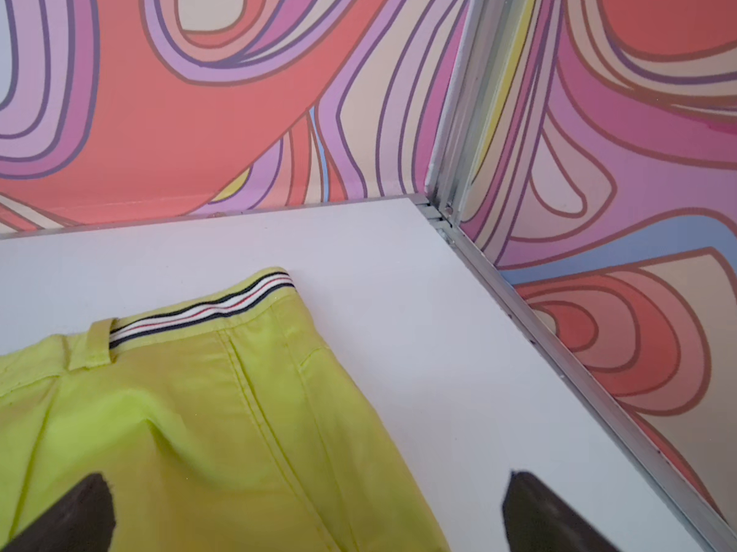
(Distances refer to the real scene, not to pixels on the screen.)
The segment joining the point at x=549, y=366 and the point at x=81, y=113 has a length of 446 mm.
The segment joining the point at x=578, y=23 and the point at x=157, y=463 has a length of 411 mm.
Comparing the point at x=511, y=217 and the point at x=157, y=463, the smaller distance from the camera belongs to the point at x=157, y=463.
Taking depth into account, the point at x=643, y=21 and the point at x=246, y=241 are 341 mm apart.
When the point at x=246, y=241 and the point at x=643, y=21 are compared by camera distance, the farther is the point at x=246, y=241.
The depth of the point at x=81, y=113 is 343 mm.
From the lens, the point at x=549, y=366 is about 331 mm away.
